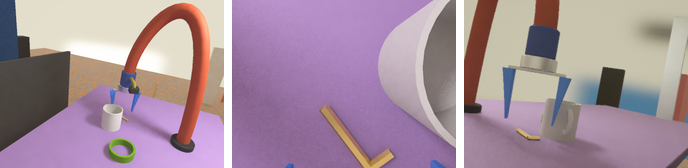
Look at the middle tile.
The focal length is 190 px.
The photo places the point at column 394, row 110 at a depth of 0.164 m.
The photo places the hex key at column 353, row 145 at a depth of 0.158 m.
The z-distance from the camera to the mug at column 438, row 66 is 0.157 m.
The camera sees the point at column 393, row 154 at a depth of 0.168 m.
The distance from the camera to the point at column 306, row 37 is 0.157 m.
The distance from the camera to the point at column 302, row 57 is 0.159 m.
